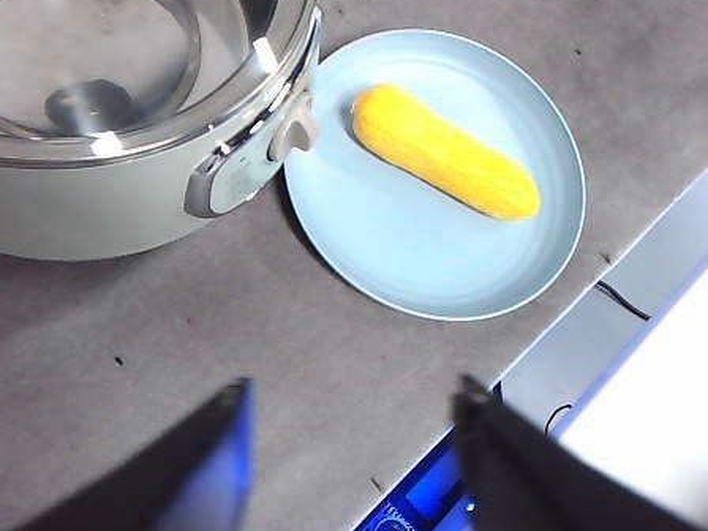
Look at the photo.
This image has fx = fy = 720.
**How far is pixel (103, 78) from pixel (114, 307)?
A. 12 cm
B. 7 cm**
A

**Give the depth of pixel (223, 26) relative to the camera.
A. 20 cm
B. 42 cm**
B

**Depth to pixel (103, 78), please.
A. 19 cm
B. 10 cm
C. 39 cm
D. 5 cm**
C

**Pixel (223, 26) and pixel (626, 171): distance?
A. 18 cm
B. 48 cm
C. 29 cm**
C

